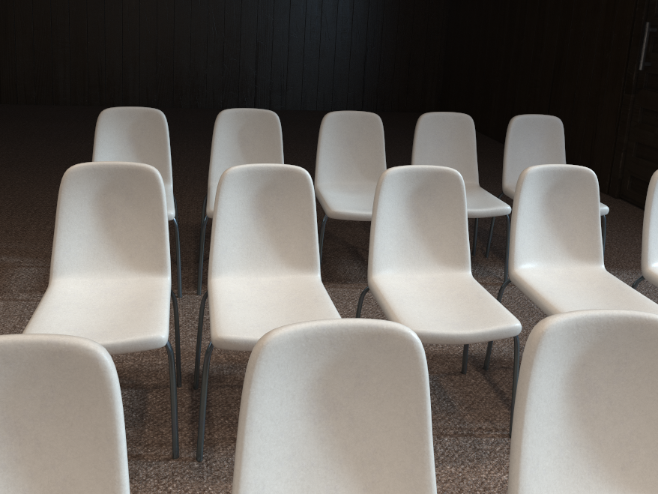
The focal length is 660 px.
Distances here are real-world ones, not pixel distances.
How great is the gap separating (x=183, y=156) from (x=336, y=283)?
2.95m

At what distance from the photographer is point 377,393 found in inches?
56.9

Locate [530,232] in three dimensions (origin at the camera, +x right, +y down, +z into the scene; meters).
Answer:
(0.84, -0.07, 2.82)

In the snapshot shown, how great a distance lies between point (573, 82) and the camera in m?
6.03

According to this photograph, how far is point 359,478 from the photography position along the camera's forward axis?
1.48 meters

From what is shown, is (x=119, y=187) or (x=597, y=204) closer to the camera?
(x=119, y=187)

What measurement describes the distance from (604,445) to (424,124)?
8.35 feet

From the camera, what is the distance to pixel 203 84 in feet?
27.5

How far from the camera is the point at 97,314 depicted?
227cm

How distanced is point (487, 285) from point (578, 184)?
3.64 ft

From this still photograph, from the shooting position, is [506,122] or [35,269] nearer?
[35,269]

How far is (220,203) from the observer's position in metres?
2.48

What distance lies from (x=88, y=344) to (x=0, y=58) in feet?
25.7

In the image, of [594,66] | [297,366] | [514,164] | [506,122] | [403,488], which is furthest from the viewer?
[506,122]

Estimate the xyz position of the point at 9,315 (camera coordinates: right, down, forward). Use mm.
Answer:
(-1500, 316, 3140)

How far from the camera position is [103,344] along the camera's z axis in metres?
2.09

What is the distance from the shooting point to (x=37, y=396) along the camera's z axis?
129cm

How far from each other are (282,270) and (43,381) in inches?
54.2

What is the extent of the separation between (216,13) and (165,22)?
667 millimetres

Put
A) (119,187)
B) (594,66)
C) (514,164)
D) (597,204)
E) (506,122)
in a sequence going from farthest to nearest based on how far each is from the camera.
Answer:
(506,122) → (594,66) → (514,164) → (597,204) → (119,187)

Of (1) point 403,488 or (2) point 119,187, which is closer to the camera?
(1) point 403,488

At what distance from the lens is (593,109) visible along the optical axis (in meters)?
5.78

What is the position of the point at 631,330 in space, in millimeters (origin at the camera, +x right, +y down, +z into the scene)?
(664, 179, 1522)
